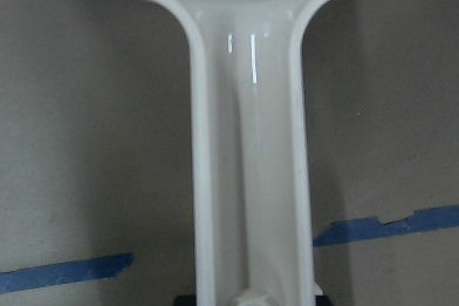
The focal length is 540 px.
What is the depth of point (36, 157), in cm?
24.0
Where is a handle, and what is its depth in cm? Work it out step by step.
Location: (254, 239)
Edges: (195, 214), (309, 209)
Apparent size = √((309 - 195)² + (214 - 209)²) = 114 px
Physical size ≈ 3.0 cm
Depth = focal length · physical size / apparent size = 540 · 3.0 / 114 = 14.2 cm
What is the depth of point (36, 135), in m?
0.239
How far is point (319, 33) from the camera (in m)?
0.231
